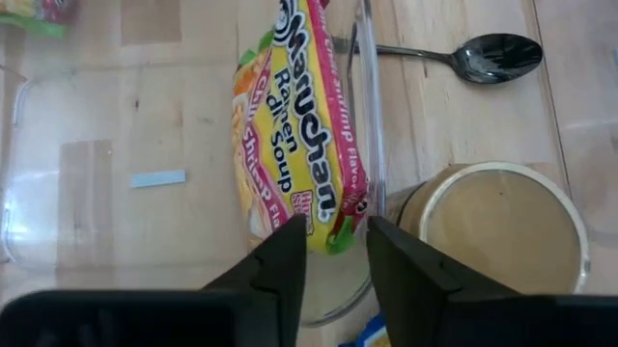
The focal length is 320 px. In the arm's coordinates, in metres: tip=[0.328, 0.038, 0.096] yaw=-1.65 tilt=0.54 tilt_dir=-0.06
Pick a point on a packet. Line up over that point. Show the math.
Packet: pixel (301, 176)
Where the gripper would land: (336, 228)
Offset right in the image: about -0.014 m
Offset up in the image: about 0.021 m
Image right, in the arm's axes = (cos(yaw), sin(yaw)) = (cos(-1.65), sin(-1.65)) = (-0.079, -0.997)
Image up, in the arm's axes = (-sin(yaw), cos(yaw)) = (0.997, -0.079)
Move = offset right * image right + offset up * image up = -0.014 * (-0.079, -0.997) + 0.021 * (0.997, -0.079) = (0.022, 0.012) m
New position = tip + move = (0.328, 0.038) + (0.022, 0.012) = (0.350, 0.050) m
Length of the move = sqrt(0.022^2 + 0.012^2) = 0.025 m
Lined up before moving (within 0.02 m)? 0.025 >= 0.02, so no
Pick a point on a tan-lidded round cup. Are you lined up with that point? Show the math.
Tan-lidded round cup: pixel (490, 212)
Where the gripper would land: (336, 228)
Offset right in the image: about 0.053 m
Offset up in the image: about 0.005 m
Image right, in the arm's axes = (cos(yaw), sin(yaw)) = (cos(-1.65), sin(-1.65)) = (-0.079, -0.997)
Image up, in the arm's axes = (-sin(yaw), cos(yaw)) = (0.997, -0.079)
Move = offset right * image right + offset up * image up = 0.053 * (-0.079, -0.997) + 0.005 * (0.997, -0.079) = (0.001, -0.053) m
New position = tip + move = (0.328, 0.038) + (0.001, -0.053) = (0.329, -0.015) m
Length of the move = sqrt(0.001^2 + (-0.053)^2) = 0.053 m
Lined up (within 0.02 m)? 0.053 >= 0.02, so no
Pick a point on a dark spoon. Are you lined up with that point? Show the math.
Dark spoon: pixel (496, 57)
Where the gripper would land: (336, 228)
Offset right in the image: about 0.118 m
Offset up in the image: about 0.118 m
Image right, in the arm's axes = (cos(yaw), sin(yaw)) = (cos(-1.65), sin(-1.65)) = (-0.079, -0.997)
Image up, in the arm's axes = (-sin(yaw), cos(yaw)) = (0.997, -0.079)
Move = offset right * image right + offset up * image up = 0.118 * (-0.079, -0.997) + 0.118 * (0.997, -0.079) = (0.108, -0.127) m
New position = tip + move = (0.328, 0.038) + (0.108, -0.127) = (0.436, -0.089) m
Length of the move = sqrt(0.108^2 + (-0.127)^2) = 0.167 m
Lined up (within 0.02 m)? 0.167 >= 0.02, so no
